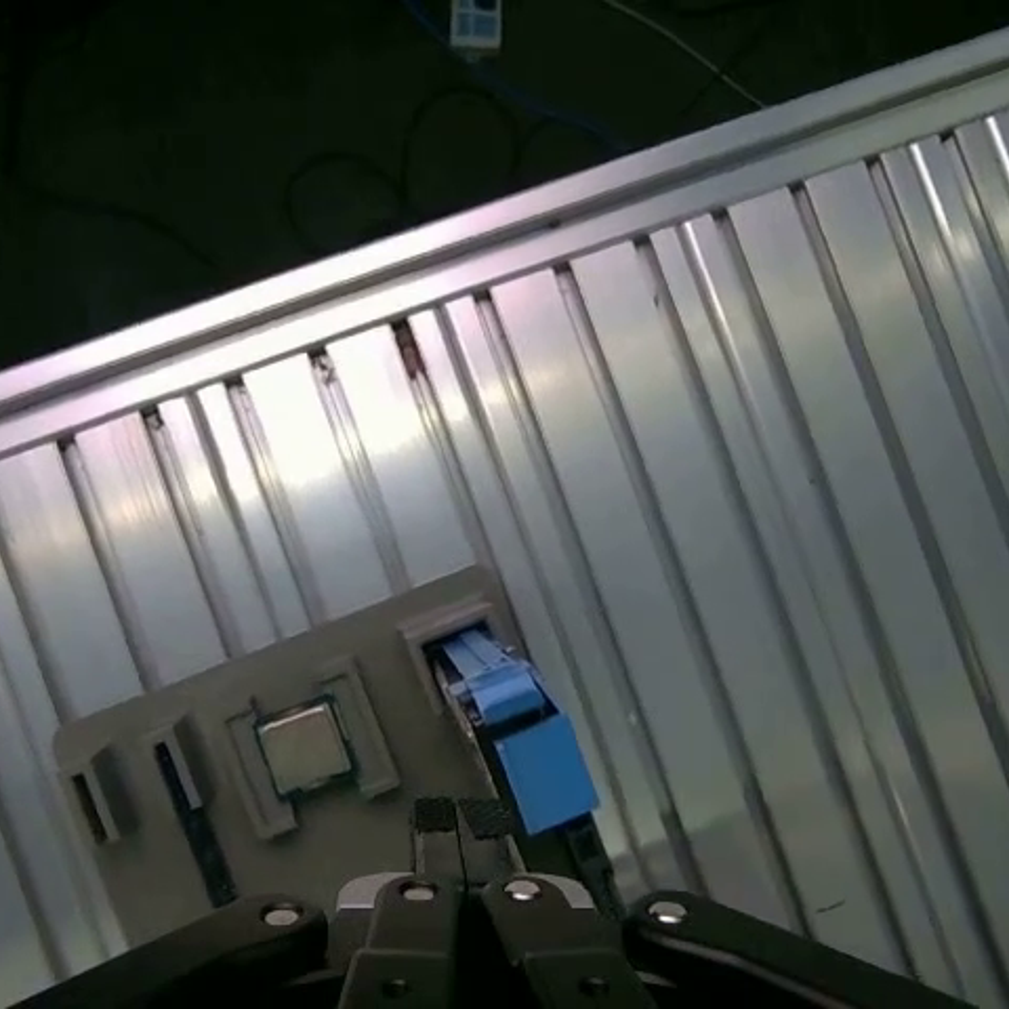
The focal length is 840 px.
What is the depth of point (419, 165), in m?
1.23
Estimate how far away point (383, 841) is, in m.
0.36
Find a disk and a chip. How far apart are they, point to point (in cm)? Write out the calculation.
Disk: at (511, 726), depth ≈ 22.2 cm
Chip: at (299, 745), depth ≈ 35.3 cm
Gap in the image plane ≈ 8.4 cm
Depth gap = 35.3 - 22.2 = 13.1 cm
Distance = sqrt(gap in the image plane^2 + depth gap^2) = sqrt(8.4^2 + 13.1^2) = 15.6 cm
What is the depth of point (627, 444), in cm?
38.8
